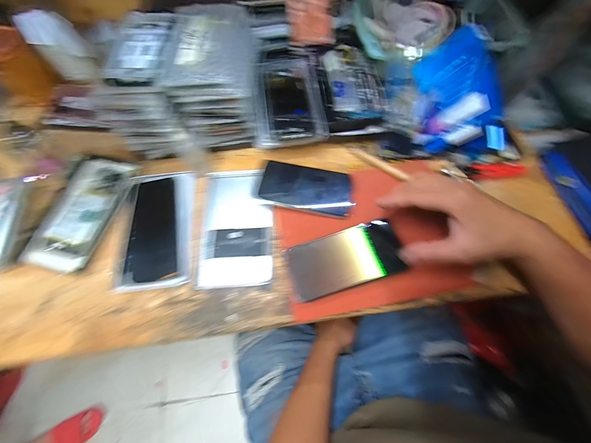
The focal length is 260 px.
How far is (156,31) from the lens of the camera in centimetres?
36.6

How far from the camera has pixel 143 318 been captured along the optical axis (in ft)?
1.11

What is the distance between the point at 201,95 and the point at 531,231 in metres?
0.43

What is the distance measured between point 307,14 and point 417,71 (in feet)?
0.67

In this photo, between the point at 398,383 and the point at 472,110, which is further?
the point at 398,383

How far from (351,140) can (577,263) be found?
12.69 inches

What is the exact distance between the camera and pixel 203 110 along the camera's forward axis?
1.211 ft

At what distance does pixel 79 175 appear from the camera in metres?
0.43

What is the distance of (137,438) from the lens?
0.84 m

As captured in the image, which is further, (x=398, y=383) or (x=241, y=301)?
(x=398, y=383)

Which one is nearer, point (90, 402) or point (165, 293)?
point (165, 293)

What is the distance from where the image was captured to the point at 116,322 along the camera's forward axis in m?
0.34

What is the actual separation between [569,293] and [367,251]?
8.36 inches

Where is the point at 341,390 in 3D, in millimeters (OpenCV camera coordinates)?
(80, 290, 437)

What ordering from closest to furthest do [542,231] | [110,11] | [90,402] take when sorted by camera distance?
[542,231] → [110,11] → [90,402]

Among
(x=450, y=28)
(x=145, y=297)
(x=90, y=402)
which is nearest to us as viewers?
(x=145, y=297)

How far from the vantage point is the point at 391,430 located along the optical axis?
338mm

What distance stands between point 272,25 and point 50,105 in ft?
1.41

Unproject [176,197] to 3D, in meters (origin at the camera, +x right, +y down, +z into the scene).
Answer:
(-0.183, -0.036, 0.392)

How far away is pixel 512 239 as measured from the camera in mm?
268

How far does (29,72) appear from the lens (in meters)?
0.48

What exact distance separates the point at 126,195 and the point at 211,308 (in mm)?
228

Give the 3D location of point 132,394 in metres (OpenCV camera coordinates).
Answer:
(-0.569, 0.604, 0.890)
